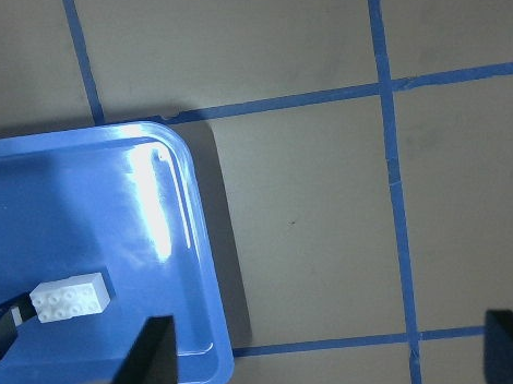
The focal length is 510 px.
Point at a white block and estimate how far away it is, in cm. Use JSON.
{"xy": [76, 296], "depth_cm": 46.6}
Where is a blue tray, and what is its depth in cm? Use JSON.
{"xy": [48, 206], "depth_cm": 46.6}
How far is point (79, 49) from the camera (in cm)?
42.4
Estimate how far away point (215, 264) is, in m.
0.470
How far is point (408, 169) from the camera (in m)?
0.431
